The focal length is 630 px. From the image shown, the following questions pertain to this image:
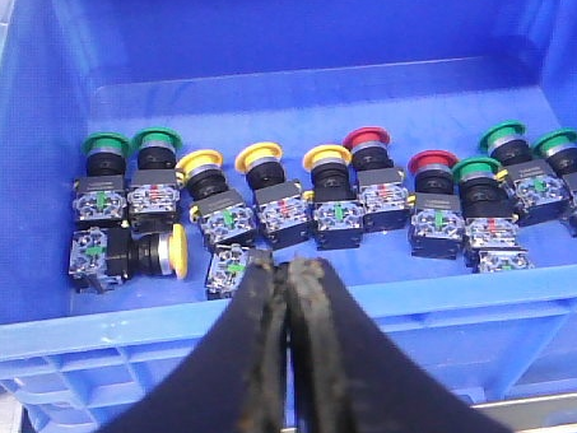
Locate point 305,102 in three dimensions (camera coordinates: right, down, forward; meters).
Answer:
(0.015, -0.100, 0.543)

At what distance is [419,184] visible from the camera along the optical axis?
468 mm

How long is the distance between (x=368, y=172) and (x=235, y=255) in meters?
0.12

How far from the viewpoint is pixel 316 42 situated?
0.54 m

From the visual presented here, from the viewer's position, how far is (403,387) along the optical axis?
73 mm

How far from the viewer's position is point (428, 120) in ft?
1.76

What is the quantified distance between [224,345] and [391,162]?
0.41 meters

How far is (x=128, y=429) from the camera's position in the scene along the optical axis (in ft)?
0.21

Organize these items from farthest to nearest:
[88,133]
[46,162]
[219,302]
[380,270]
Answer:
[88,133]
[380,270]
[46,162]
[219,302]

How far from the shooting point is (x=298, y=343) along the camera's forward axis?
0.348 ft

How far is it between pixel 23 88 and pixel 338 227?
222 mm

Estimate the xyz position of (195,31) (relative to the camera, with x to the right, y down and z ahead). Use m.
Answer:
(-0.077, -0.153, 0.507)

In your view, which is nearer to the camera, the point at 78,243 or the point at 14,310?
the point at 14,310

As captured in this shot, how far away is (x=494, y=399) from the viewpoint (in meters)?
0.39

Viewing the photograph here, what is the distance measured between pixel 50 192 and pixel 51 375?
0.515 feet

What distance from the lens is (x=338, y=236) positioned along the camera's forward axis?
44.8cm

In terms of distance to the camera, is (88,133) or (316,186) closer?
(316,186)

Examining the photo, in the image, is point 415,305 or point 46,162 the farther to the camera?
point 46,162

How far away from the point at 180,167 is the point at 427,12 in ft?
0.82

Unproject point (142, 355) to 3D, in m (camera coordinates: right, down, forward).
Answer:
(-0.062, 0.059, 0.274)

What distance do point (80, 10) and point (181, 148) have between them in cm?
13.1

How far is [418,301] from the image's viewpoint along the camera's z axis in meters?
0.27

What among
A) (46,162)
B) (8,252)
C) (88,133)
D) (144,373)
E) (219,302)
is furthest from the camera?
(88,133)
